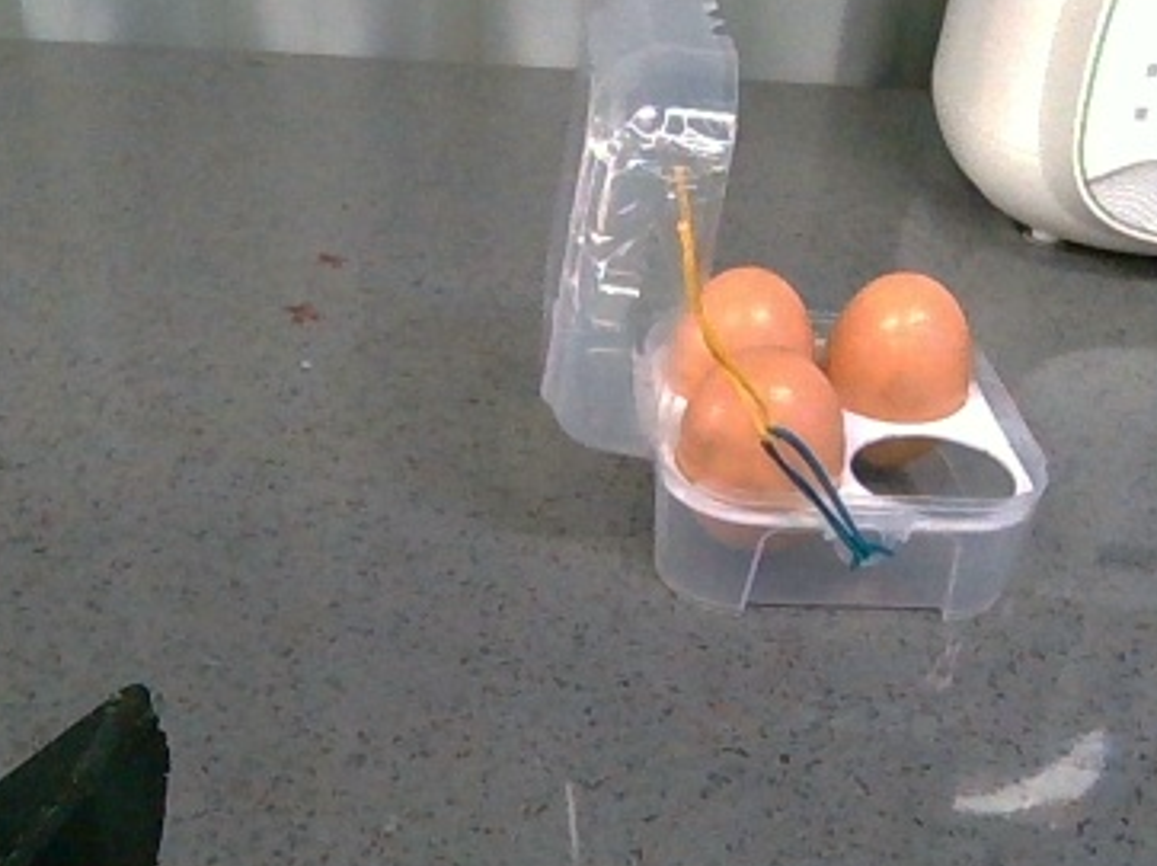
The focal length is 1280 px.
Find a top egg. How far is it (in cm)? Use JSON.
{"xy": [902, 353], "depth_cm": 34.5}
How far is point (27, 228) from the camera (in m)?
0.515
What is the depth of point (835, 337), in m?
0.361
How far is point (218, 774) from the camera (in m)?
0.274
